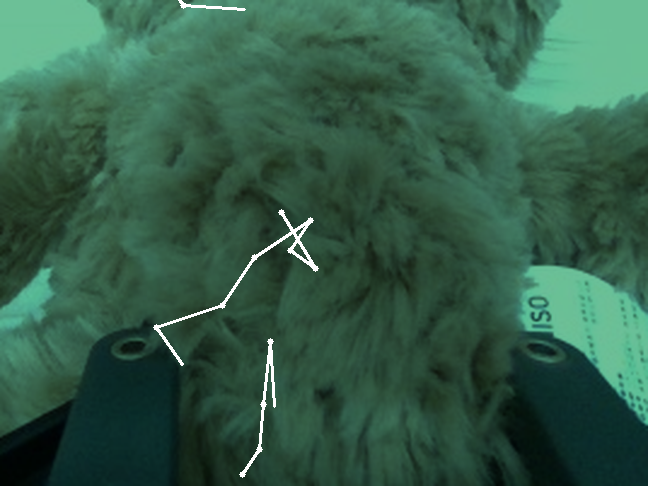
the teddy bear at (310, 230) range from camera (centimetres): 7.3
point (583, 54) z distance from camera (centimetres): 23.6
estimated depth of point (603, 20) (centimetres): 24.5
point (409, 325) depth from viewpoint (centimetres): 7.2
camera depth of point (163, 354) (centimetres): 7.2
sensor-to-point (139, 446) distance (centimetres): 5.6
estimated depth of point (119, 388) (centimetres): 6.5
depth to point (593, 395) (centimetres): 7.0
